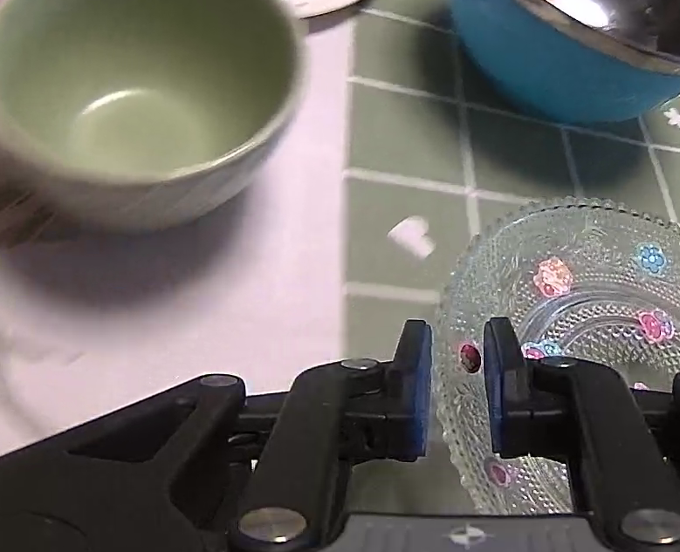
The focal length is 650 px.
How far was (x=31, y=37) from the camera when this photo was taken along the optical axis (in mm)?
176

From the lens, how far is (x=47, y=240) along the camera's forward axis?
7.43 inches

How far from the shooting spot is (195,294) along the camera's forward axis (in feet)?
0.64

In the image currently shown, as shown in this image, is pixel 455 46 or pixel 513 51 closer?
pixel 513 51

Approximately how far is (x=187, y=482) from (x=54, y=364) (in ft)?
0.37

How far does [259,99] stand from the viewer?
19.3 centimetres

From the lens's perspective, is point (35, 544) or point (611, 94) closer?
point (35, 544)

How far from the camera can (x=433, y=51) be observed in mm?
275

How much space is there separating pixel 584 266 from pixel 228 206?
115 millimetres

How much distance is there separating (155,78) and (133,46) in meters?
0.01

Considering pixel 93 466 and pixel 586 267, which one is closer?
pixel 93 466

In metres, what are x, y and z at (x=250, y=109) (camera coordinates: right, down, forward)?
(-0.029, -0.051, 0.198)

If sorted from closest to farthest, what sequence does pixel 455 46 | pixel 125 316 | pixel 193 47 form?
pixel 125 316 → pixel 193 47 → pixel 455 46

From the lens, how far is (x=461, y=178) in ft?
0.79

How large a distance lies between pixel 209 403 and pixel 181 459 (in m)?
0.02

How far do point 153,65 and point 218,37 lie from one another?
2.6 centimetres

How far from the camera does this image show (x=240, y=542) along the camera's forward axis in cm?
6.5

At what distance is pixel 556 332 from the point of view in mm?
180

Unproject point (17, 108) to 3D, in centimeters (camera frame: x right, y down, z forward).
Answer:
(-9.7, -4.5, 17.1)

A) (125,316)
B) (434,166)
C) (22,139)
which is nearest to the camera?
(22,139)

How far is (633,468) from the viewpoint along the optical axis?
0.07m

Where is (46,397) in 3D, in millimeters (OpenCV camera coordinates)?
(-82, 35, 167)

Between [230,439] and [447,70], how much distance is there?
219mm
